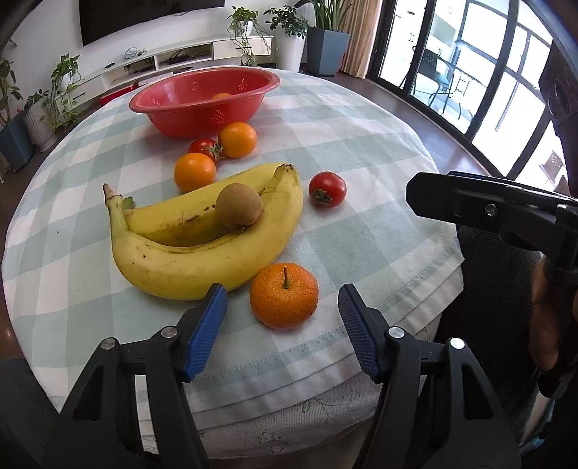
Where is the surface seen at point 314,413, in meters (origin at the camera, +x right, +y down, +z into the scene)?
(0.019, 0.105, 0.096)

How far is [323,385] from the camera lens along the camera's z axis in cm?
10.6

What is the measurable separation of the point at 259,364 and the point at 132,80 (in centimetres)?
218.3

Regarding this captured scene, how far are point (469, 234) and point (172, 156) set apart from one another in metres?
0.33

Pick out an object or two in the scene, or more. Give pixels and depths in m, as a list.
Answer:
- tomato (206, 148): 0.193 m
- brown round fruit (238, 205): 0.127 m
- red basket (202, 108): 0.188 m

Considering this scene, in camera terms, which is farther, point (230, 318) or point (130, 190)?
point (130, 190)

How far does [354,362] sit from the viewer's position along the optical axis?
0.376 ft

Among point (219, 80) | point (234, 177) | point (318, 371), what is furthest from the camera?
point (219, 80)

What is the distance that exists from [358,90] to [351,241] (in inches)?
87.28

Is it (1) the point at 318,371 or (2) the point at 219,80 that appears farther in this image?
(2) the point at 219,80

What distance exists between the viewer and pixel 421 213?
0.266 feet

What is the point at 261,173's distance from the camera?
167mm

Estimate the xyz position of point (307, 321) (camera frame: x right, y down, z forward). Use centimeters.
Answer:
(1.6, 5.7, 13.2)

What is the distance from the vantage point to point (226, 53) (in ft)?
4.62

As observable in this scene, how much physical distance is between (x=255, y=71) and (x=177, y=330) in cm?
34.0

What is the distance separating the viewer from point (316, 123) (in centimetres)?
28.0

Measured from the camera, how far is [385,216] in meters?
0.19

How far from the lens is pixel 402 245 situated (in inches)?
6.73
